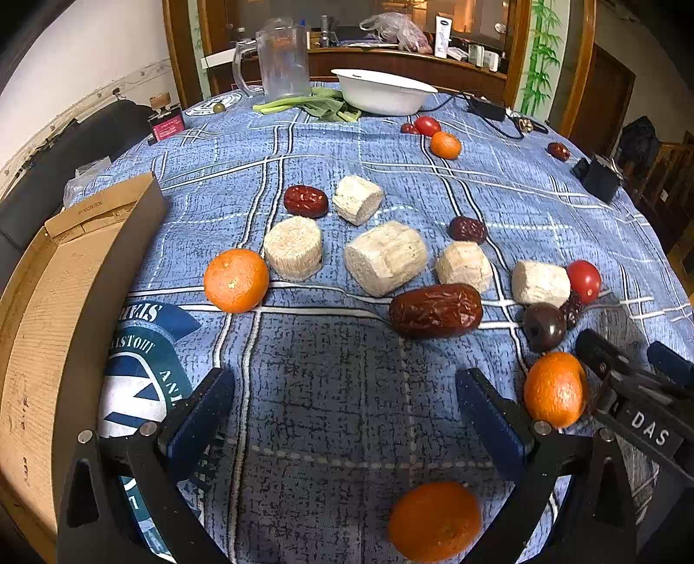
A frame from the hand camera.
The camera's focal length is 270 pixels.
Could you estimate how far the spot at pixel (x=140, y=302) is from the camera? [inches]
5.2 inches
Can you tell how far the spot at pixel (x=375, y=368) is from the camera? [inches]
4.5 inches
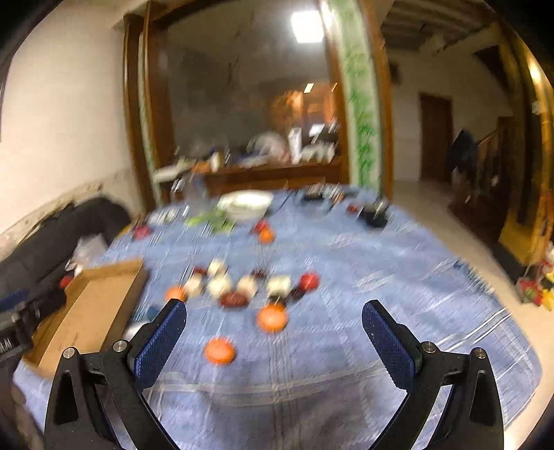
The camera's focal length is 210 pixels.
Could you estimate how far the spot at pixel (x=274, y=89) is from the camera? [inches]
40.4 inches
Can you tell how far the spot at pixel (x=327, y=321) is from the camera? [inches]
10.1 inches
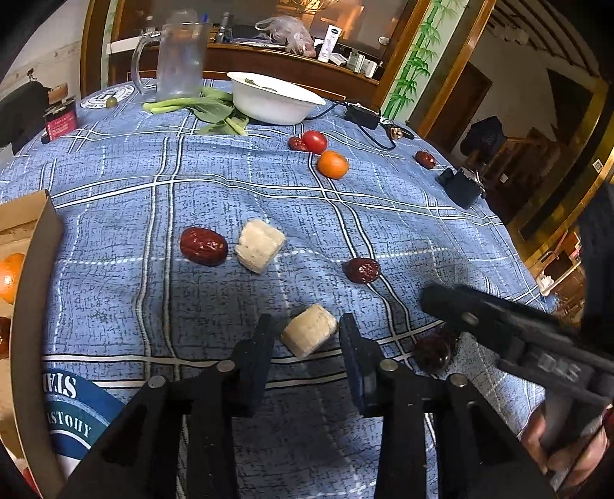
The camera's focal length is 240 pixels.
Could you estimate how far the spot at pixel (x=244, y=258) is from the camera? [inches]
5.2 inches
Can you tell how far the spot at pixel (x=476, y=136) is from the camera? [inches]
80.1 inches
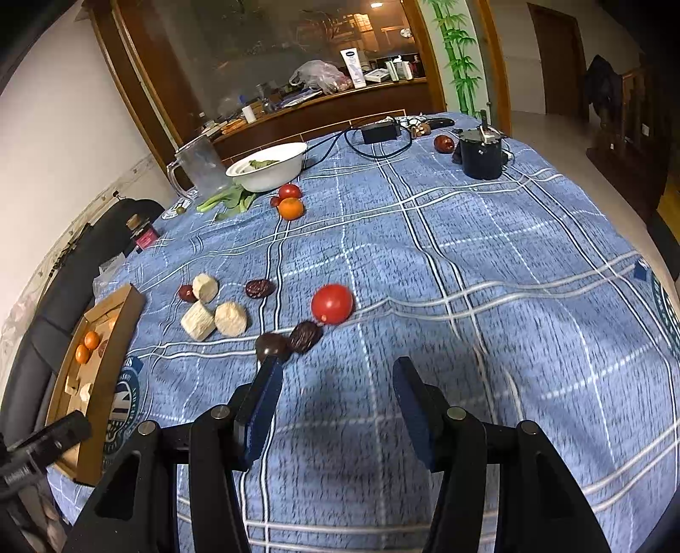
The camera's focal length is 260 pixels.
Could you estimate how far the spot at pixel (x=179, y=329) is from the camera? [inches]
10.1 inches
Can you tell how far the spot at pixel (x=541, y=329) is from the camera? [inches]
5.1 inches
